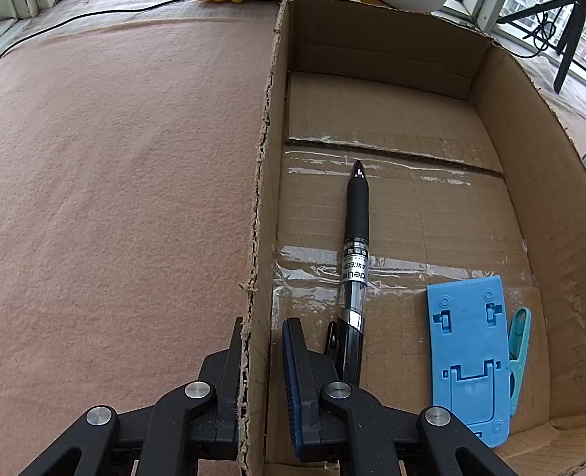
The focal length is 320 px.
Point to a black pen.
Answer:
[355, 246]

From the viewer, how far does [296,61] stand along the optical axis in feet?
0.694

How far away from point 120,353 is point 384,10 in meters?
0.255

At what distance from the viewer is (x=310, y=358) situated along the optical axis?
0.098 metres

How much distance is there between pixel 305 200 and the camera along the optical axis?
0.165 m

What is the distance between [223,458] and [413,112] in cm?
22.8

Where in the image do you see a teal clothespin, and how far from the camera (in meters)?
(518,351), 0.119 meters

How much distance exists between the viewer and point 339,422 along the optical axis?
71 mm

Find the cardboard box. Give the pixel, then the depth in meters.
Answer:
[262,219], 0.095 meters

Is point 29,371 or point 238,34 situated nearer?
point 29,371

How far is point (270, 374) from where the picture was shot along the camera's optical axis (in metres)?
0.122

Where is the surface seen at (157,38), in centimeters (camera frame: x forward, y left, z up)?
(24.1, 12.3, 18.8)

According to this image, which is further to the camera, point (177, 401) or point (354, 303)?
point (354, 303)

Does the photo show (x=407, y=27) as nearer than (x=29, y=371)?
No

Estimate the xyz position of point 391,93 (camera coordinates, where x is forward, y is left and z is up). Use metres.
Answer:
(0.217, -0.075, 0.107)

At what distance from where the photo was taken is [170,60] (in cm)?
22.2

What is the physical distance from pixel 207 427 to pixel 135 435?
1.8 centimetres

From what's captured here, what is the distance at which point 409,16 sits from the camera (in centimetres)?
17.7

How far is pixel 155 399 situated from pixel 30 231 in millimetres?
120

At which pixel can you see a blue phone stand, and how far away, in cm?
[469,351], 11.8 cm

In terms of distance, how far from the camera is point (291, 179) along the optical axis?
0.558 ft
